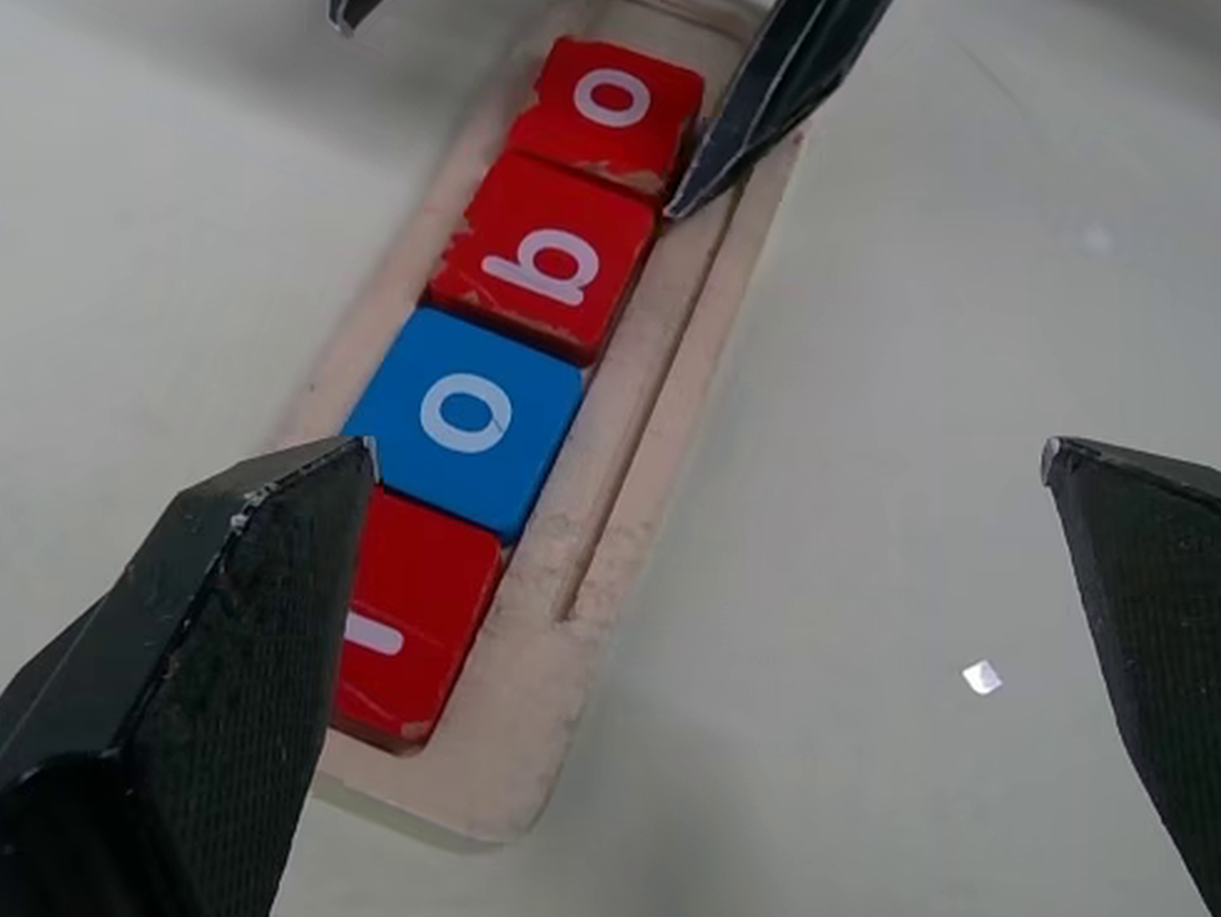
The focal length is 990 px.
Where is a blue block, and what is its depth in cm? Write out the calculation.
Pixel: (464, 409)
Opposite edges: (375, 379), (552, 459)
Apparent span = sqrt((552 - 375)**2 + (459 - 379)**2) = 194 px
Physical span ~ 3.1 cm
Distance = focal length * physical span / apparent span = 990 * 3.1 / 194 = 15.8 cm
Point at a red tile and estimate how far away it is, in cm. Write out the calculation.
Pixel: (549, 247)
Opposite edges: (464, 222), (627, 292)
Apparent span = sqrt((627 - 464)**2 + (292 - 222)**2) = 177 px
Physical span ~ 3.0 cm
Distance = focal length * physical span / apparent span = 990 * 3.0 / 177 = 16.8 cm
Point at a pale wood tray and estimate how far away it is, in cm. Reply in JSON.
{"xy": [482, 781], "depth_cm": 13.3}
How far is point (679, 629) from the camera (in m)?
0.148
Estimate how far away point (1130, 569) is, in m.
0.086
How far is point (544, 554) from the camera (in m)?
0.147
